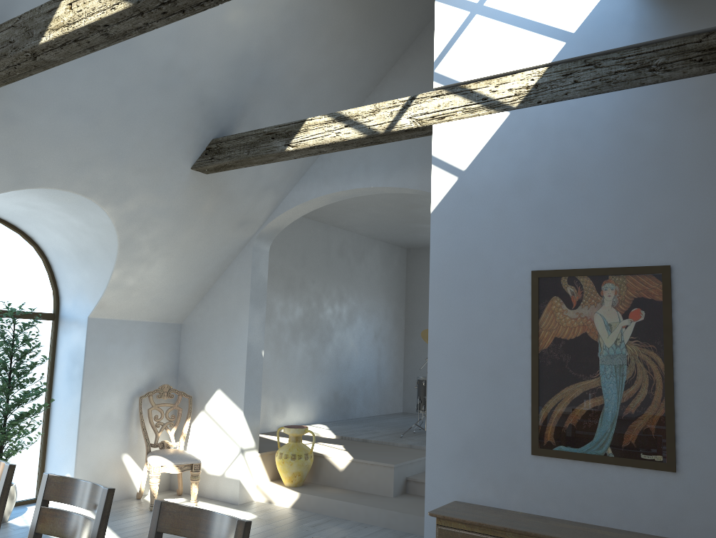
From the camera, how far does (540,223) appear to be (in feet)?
12.2

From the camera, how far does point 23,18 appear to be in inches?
134

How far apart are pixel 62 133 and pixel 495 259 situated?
3.19 m

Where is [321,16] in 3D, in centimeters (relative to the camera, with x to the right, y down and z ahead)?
(-29, -203, 509)

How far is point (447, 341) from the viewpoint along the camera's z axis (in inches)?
155

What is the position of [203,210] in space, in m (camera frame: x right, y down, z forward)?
(-1.46, -0.56, 5.97)

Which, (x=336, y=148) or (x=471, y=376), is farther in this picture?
(x=336, y=148)

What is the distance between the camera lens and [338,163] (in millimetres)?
6208

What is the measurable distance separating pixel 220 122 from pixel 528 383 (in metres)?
3.30

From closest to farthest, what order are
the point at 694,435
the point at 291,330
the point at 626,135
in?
the point at 694,435 → the point at 626,135 → the point at 291,330

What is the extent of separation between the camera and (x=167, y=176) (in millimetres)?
5420

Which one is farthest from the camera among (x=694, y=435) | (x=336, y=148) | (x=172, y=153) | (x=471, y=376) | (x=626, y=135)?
(x=172, y=153)

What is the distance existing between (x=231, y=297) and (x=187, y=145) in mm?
2004

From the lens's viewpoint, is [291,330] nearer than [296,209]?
No

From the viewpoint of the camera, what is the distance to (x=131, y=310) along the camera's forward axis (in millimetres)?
6478

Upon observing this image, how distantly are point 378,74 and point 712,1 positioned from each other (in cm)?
313

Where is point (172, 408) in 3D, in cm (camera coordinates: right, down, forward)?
(-198, 149, 674)

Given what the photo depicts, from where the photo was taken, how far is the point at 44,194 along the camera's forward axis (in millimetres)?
5071

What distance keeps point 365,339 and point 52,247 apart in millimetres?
5360

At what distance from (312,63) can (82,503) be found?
3.95m

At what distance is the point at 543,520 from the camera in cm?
340

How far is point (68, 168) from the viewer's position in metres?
4.80

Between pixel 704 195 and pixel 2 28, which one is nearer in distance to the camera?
pixel 704 195
